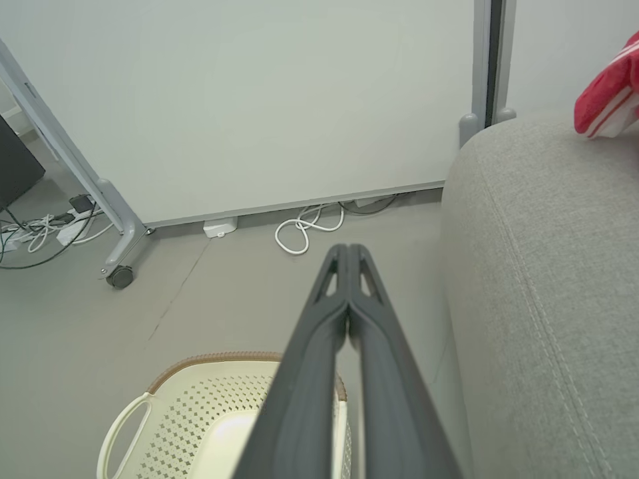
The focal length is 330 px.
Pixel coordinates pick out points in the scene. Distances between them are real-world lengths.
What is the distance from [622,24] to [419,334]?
679 millimetres

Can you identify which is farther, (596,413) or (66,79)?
(66,79)

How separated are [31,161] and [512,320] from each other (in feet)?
8.402

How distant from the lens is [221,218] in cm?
98.1

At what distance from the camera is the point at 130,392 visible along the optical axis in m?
0.670

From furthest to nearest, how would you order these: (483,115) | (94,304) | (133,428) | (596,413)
(94,304) > (483,115) > (133,428) > (596,413)

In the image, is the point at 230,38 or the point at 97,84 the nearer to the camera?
the point at 230,38

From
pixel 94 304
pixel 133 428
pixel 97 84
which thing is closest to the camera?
pixel 133 428

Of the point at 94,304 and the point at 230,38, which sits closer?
the point at 230,38

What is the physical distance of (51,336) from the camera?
86.2 cm

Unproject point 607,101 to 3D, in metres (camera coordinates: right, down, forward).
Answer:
(0.256, -0.124, 0.258)

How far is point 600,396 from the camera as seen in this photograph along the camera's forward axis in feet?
0.524

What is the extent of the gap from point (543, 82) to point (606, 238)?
558mm

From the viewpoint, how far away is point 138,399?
1.489 ft

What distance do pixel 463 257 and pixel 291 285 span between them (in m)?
0.500

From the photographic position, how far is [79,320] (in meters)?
0.881

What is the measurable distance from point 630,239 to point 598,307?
0.063 m

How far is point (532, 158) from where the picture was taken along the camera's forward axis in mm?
314

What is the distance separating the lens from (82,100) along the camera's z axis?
773 mm

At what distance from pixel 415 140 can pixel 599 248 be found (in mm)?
570

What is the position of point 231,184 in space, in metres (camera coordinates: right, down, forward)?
(-0.229, -0.145, 0.882)

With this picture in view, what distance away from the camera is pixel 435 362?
1.783 ft

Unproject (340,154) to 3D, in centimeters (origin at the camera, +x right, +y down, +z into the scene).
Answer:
(5.0, -20.4, 78.0)
